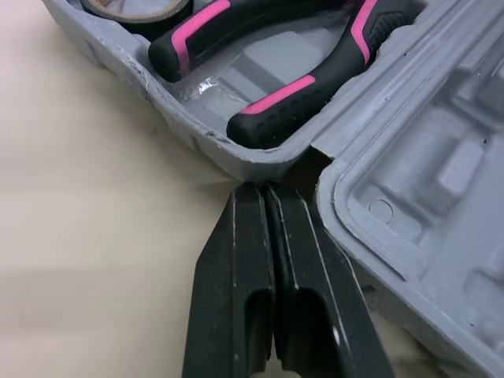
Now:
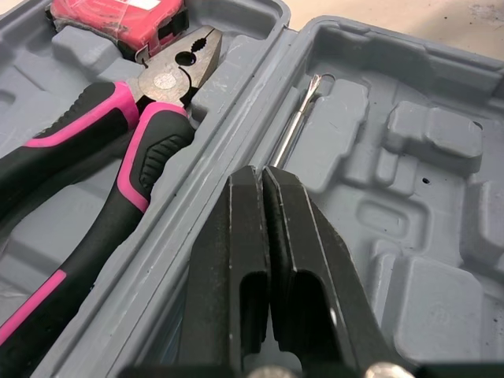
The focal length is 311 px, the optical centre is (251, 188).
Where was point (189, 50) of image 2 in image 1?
out of view
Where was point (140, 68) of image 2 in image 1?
out of view
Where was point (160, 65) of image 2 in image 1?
out of view
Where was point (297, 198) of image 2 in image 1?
on the gripper
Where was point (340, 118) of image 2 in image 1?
out of view
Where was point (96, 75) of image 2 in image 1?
out of view
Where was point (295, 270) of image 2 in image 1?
on the gripper
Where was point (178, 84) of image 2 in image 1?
out of view
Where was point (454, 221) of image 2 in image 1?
out of view
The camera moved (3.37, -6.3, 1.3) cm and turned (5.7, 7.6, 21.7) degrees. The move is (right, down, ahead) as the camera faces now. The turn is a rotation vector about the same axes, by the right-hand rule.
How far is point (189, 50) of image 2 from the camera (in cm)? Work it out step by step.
Same point in image 1: out of view, so can't triangulate
Depth ≈ 13.6 cm
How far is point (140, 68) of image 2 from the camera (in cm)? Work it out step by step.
Same point in image 1: out of view, so can't triangulate
Depth ≈ 13.4 cm
